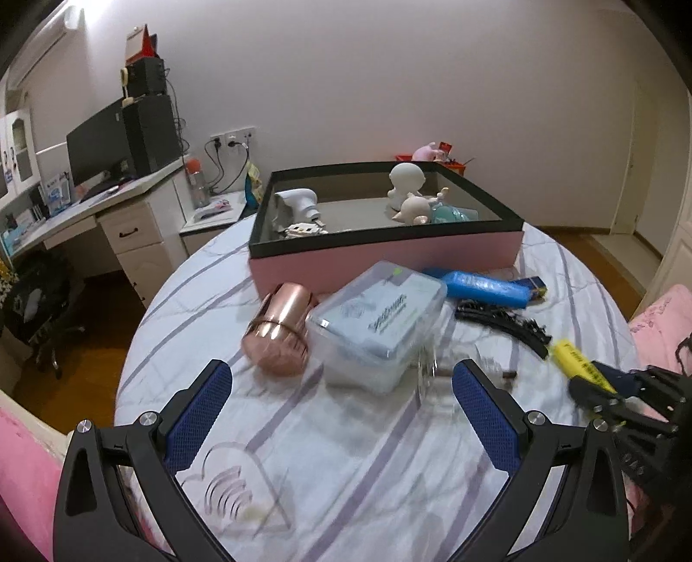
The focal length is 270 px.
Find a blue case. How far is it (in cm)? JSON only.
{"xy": [485, 288], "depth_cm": 20.3}
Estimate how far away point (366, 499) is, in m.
0.108
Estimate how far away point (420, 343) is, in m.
0.158
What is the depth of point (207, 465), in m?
0.120
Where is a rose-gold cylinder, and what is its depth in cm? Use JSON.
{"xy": [279, 337], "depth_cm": 15.9}
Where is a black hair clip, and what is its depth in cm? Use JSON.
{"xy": [502, 324], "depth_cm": 19.1}
